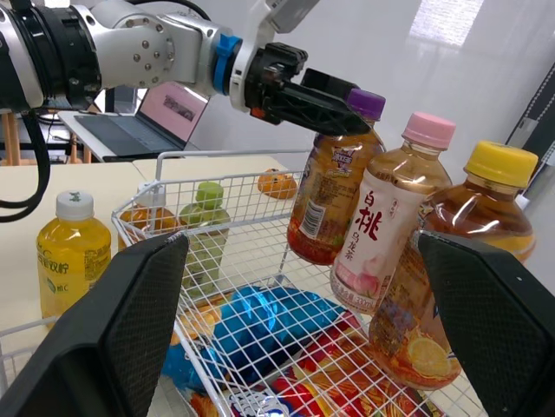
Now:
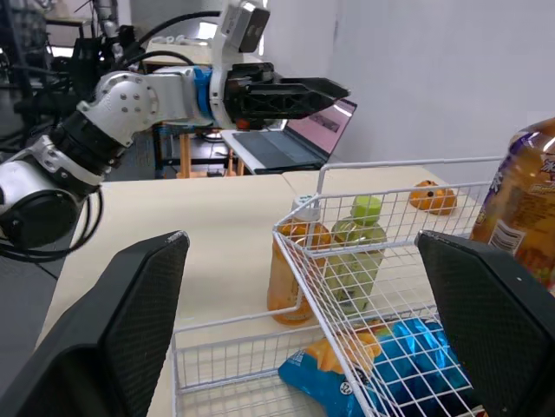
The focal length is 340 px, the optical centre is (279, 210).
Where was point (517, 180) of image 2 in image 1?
[319, 167]
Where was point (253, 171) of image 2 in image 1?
[101, 159]
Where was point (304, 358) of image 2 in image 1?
hidden
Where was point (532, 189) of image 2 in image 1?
[327, 174]
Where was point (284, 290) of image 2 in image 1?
hidden
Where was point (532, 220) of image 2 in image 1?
[329, 198]
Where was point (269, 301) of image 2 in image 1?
hidden
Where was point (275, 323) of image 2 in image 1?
hidden
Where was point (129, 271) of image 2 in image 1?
on the gripper
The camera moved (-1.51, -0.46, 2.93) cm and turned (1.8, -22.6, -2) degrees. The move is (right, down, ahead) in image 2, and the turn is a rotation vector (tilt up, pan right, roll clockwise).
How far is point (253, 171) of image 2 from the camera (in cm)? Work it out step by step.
Match in image 1: (101, 159)
Lens distortion: small
With the camera's turn undone = (101, 159) rotated by (-1.8, 22.6, 2) degrees = (251, 172)
Disparity in x = 251 - 253 = -2 px, too small to triangulate
Depth by eye ≈ 103.9 cm
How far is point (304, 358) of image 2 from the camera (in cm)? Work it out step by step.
Match in image 1: hidden, so can't triangulate
Depth by eye ≈ 30.7 cm
